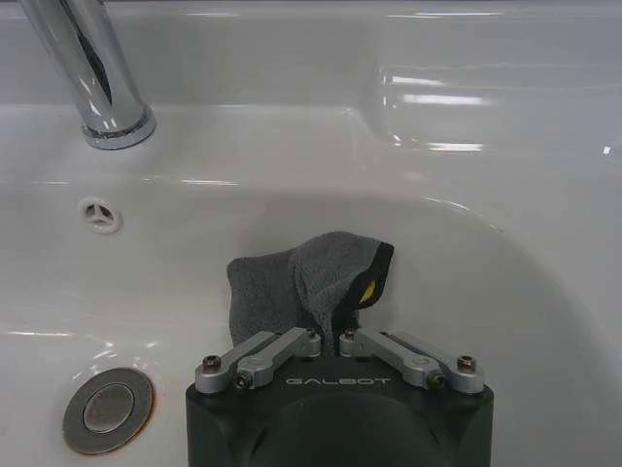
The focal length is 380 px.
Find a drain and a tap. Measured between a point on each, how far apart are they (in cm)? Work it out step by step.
Drain: at (108, 410), depth ≈ 26.1 cm
Tap: at (88, 73), depth ≈ 23.3 cm
Offset in the image plane ≈ 22.2 cm
Depth offset = 26.1 − 23.3 = 2.8 cm
Total distance = √(offset in the image plane² + depth offset²) = √(22.2² + 2.8²) = 22.4 cm
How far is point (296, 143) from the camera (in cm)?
26.6
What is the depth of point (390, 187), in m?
0.24
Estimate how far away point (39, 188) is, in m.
0.24
